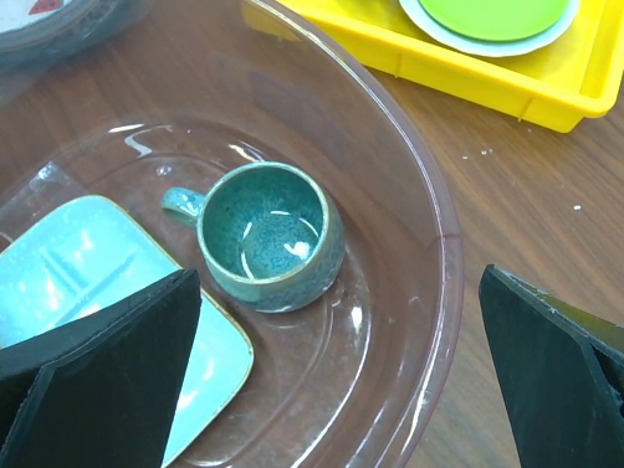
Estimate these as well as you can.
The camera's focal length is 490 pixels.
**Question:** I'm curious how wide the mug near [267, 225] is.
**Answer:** 9.3 centimetres

